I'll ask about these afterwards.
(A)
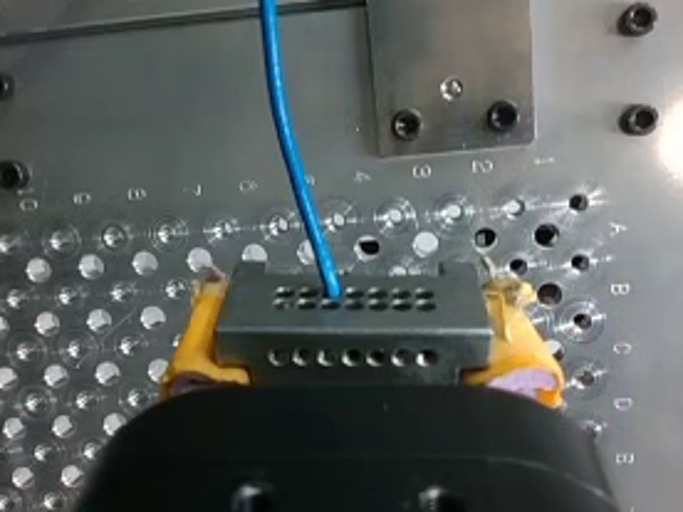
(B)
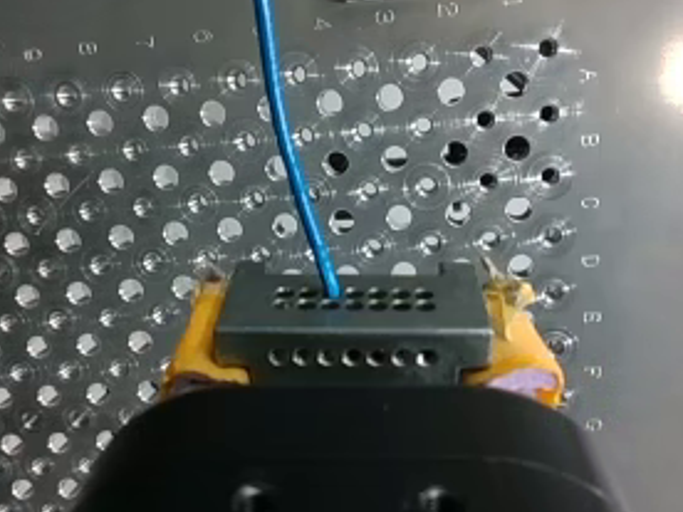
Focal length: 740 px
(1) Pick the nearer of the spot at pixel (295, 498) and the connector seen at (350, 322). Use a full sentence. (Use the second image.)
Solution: Between the spot at pixel (295, 498) and the connector seen at (350, 322), the lens is nearest to the spot at pixel (295, 498).
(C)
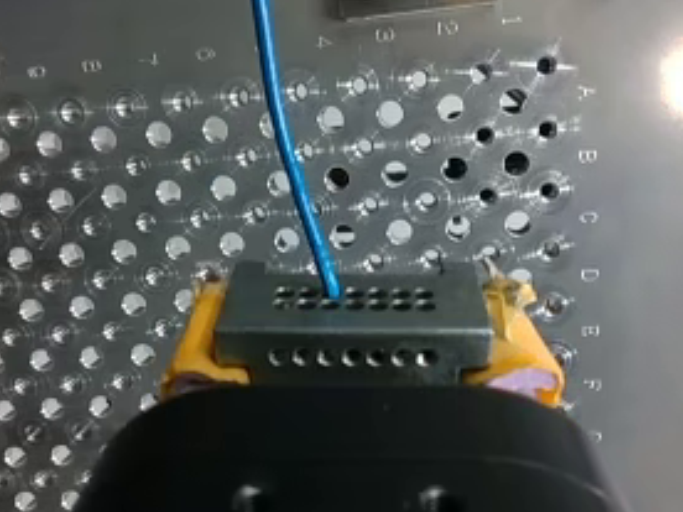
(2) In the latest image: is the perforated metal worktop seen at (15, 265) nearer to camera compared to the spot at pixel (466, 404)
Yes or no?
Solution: no
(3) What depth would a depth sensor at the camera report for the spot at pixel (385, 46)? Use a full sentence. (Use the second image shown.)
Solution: The spot at pixel (385, 46) is at a depth of 0.238 m.
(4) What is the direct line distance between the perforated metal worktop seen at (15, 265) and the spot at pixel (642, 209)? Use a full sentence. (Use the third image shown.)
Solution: The segment joining the perforated metal worktop seen at (15, 265) and the spot at pixel (642, 209) has a length of 0.222 m.
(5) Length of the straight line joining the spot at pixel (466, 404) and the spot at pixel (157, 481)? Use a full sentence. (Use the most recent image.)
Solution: Measured point to point, the spot at pixel (466, 404) and the spot at pixel (157, 481) are 0.037 m apart.
